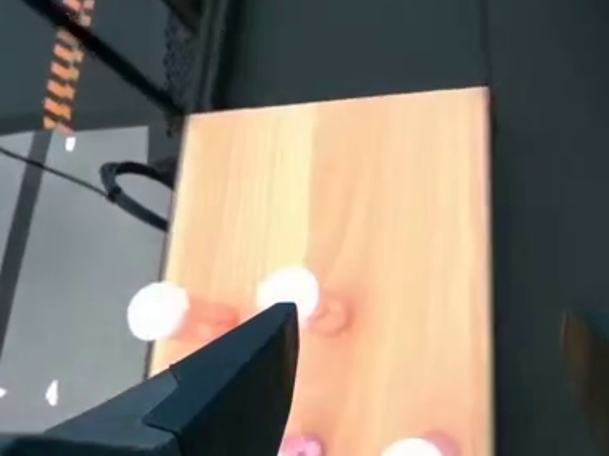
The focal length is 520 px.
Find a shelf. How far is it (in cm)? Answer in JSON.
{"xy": [345, 190], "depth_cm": 30.8}
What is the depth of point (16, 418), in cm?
136.4
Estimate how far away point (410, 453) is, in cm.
20.8
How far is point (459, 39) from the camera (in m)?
0.369
